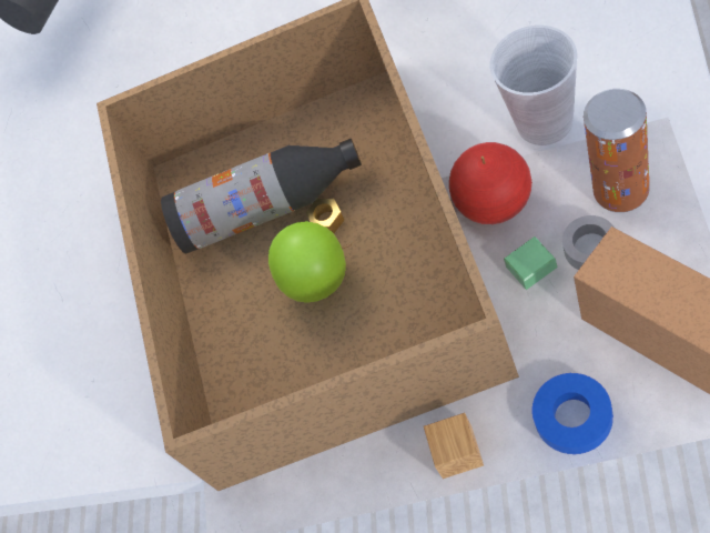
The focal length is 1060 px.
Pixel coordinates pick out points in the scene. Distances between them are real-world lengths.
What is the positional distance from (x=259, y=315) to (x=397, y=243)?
0.515 feet

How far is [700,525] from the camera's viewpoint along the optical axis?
156.1 centimetres

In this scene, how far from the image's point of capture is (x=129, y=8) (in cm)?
132.2

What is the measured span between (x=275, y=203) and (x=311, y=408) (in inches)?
9.93

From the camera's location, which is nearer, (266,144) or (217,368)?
(217,368)

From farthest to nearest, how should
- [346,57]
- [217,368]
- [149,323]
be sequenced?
[346,57] > [217,368] > [149,323]

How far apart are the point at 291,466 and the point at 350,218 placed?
0.264 m

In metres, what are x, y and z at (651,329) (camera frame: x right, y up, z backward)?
(0.246, -0.052, -0.877)

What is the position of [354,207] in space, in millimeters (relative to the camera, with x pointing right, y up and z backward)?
(-1, 61, -1093)

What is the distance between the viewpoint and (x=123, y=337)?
109.9 cm

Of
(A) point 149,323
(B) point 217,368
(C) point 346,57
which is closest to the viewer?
(A) point 149,323

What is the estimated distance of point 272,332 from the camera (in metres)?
1.051

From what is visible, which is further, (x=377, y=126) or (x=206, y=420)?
(x=377, y=126)

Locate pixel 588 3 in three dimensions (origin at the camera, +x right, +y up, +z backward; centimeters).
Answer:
(25.1, 28.2, -113.8)

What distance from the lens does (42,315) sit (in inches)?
44.82

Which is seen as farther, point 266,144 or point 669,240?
point 266,144

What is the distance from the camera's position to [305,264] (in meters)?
0.992

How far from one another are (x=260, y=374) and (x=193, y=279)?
140 mm

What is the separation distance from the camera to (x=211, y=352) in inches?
41.67

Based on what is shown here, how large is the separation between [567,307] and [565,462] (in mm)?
149

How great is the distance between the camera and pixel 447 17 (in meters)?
1.181

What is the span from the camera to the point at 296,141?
3.780 ft

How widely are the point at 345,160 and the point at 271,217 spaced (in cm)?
9.5
